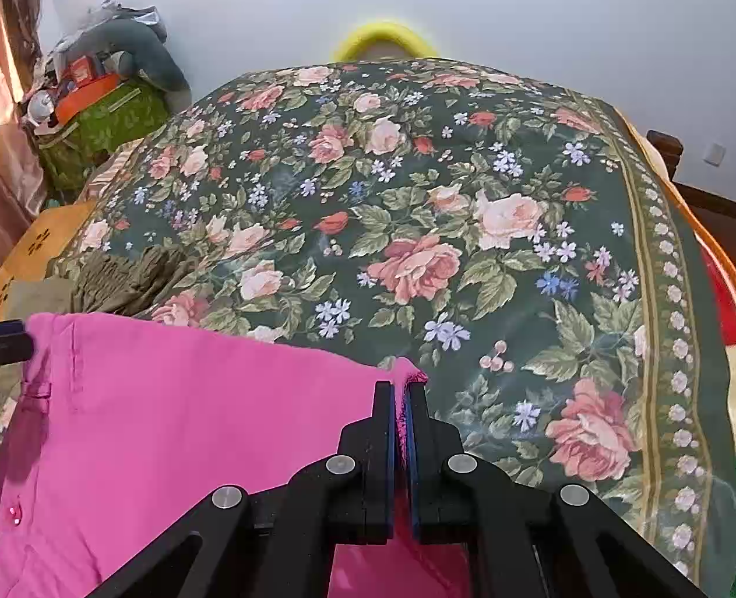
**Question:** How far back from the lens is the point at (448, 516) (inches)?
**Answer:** Roughly 2.5 in

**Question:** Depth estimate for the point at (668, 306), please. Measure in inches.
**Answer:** Roughly 6.5 in

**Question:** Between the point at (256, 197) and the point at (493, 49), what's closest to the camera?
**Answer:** The point at (256, 197)

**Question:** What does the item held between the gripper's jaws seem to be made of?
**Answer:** Fabric

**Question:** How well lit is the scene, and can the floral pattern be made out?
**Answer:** The scene is fairly evenly lit, and the floral pattern can be seen clearly.

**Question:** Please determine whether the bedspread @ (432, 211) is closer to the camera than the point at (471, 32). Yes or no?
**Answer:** Yes

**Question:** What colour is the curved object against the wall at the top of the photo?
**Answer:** Yellow

